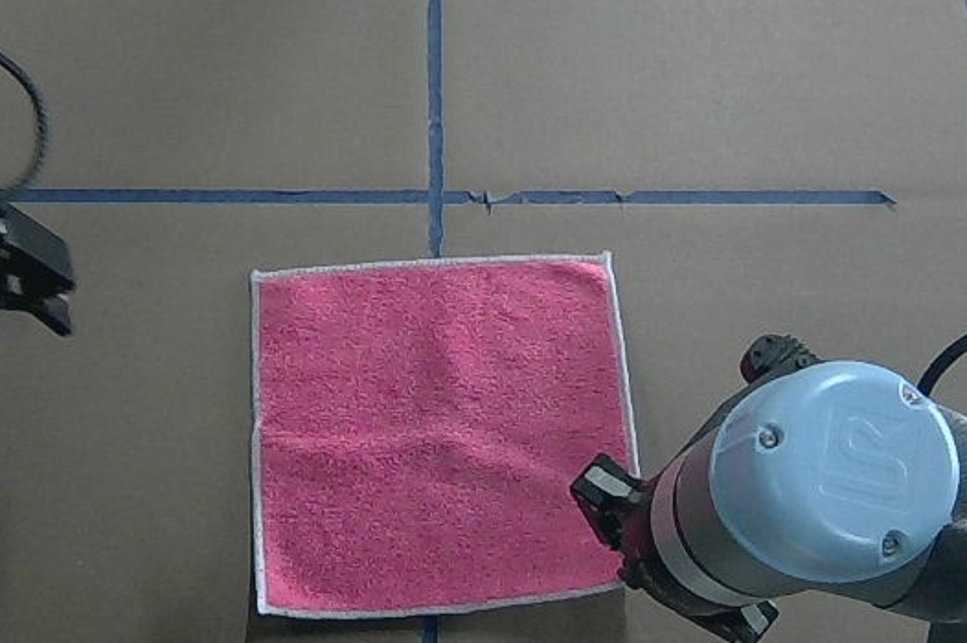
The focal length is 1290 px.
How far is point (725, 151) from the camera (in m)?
0.908
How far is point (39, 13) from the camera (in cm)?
94.5
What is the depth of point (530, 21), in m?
0.950
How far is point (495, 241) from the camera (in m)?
0.883
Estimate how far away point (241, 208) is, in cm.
89.5
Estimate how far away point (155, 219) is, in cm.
89.0
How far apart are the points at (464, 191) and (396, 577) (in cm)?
27.5
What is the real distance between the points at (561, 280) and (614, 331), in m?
0.053
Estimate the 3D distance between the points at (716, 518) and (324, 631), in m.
0.366
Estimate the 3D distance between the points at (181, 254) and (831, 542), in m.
0.565
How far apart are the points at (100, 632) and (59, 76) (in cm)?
40.4
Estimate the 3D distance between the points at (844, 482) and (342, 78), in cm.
59.2
